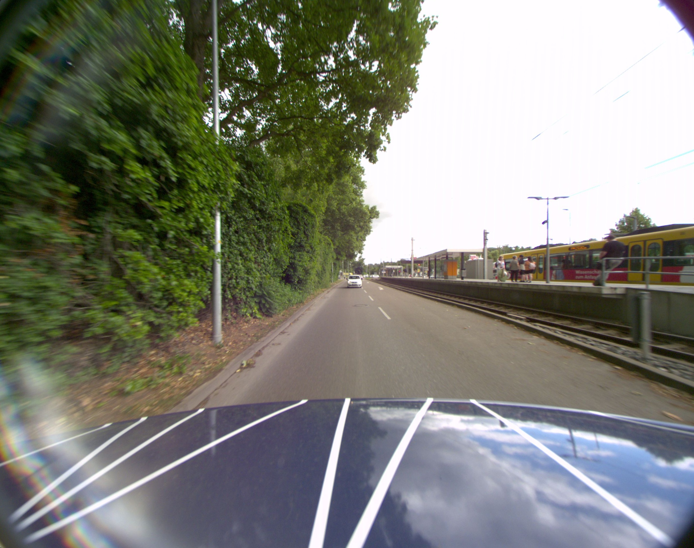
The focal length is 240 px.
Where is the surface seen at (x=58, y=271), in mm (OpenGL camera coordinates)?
(-2968, 56, -2495)

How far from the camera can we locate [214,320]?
5.67m

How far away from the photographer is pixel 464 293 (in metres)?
17.9

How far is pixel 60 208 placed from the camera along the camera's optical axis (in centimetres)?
225

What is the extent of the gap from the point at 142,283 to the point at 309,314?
7.44 metres

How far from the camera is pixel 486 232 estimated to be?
29730mm

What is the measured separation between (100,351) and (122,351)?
183mm

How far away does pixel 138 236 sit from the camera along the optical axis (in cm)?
332

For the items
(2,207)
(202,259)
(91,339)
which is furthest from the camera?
(202,259)

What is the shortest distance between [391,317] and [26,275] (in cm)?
844

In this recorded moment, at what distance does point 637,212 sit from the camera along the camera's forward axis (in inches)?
1097

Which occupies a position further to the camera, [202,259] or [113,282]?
[202,259]

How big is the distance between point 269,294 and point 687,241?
1737 cm

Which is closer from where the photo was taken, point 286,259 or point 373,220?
point 286,259

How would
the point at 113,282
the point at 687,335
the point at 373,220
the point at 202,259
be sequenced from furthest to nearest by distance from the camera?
the point at 373,220, the point at 687,335, the point at 202,259, the point at 113,282

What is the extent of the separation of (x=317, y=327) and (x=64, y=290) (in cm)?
593

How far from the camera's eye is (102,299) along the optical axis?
9.27ft

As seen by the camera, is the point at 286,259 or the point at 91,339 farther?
the point at 286,259

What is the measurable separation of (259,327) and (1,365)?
4847 millimetres

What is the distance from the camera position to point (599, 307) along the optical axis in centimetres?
821

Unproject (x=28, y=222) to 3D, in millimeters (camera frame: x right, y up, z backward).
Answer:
(-3100, 522, -2361)

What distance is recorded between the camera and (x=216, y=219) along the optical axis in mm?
4709

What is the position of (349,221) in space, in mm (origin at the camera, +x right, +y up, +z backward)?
(126, 6271, -27525)
